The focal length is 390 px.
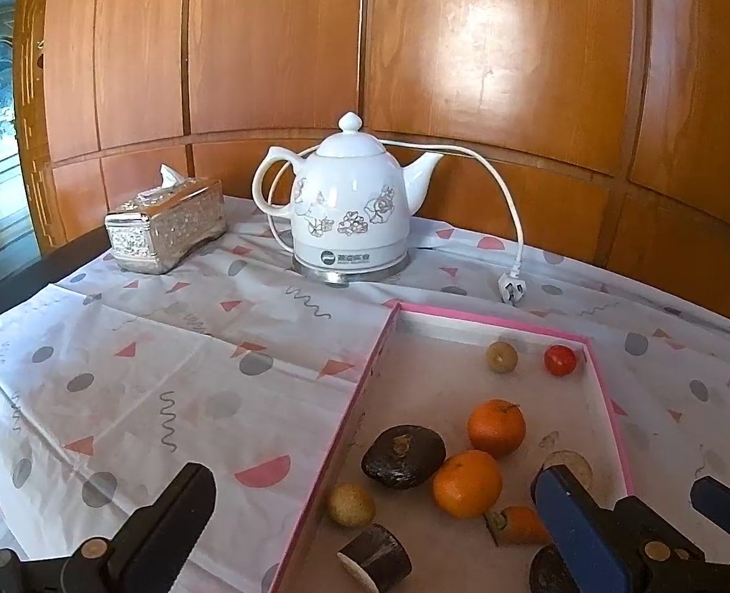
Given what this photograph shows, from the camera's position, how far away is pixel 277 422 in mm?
263

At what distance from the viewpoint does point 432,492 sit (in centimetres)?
20.8

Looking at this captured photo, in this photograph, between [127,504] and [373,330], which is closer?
[127,504]

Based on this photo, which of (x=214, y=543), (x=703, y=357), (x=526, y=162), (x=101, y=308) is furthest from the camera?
(x=526, y=162)

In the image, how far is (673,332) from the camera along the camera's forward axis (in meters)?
0.39

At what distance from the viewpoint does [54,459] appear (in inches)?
8.14

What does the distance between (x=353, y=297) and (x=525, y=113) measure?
13.48 inches

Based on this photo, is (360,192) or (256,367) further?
(360,192)

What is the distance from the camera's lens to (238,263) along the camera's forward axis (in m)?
0.49

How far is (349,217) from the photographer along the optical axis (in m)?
0.42

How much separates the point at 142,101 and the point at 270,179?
16.19 inches

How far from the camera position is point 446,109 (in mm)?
491

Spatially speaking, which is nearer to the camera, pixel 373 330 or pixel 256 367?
pixel 256 367

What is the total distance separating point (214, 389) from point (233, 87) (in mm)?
557

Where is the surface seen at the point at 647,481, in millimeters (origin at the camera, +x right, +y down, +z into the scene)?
(214, 130, 206)

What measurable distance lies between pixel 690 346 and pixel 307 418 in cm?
47.8

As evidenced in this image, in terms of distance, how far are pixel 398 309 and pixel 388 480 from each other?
177 millimetres

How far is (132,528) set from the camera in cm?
6.3

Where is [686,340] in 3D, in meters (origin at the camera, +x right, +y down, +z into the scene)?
(0.424, 0.040, 0.376)

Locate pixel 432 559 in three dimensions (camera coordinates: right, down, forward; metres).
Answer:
(0.036, 0.139, 0.169)

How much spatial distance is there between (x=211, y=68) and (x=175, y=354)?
0.56 m

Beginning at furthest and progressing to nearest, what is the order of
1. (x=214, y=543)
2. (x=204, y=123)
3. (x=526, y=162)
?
(x=204, y=123)
(x=526, y=162)
(x=214, y=543)

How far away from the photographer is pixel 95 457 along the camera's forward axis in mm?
216
